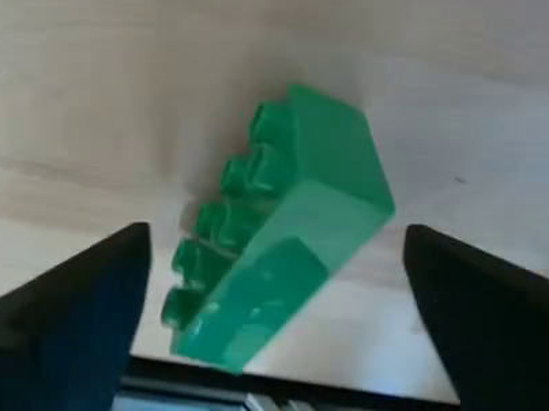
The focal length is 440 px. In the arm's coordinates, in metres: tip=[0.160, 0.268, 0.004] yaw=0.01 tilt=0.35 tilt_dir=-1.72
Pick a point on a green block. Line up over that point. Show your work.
Green block: pixel (304, 206)
Going straight down, the gripper lands at: (282, 239)
Error right in the picture ≈ 0.002 m
Error up in the picture ≈ 0.029 m
Picture right, in the arm's axes = (cos(yaw), sin(yaw)) = (cos(0.01), sin(0.01)) = (1.000, 0.010)
Picture up, in the arm's axes = (-sin(yaw), cos(yaw)) = (-0.010, 1.000)
Move = error right × picture right + error up × picture up = 0.002 × (1.000, 0.010) + 0.029 × (-0.010, 1.000) = (0.002, 0.029) m
New position = tip + move = (0.160, 0.268) + (0.002, 0.029) = (0.162, 0.297) m
Length of the move = √(0.002² + 0.029²) = 0.029 m
Already lined up (within 0.02 m)? 0.029 ≥ 0.02, so no
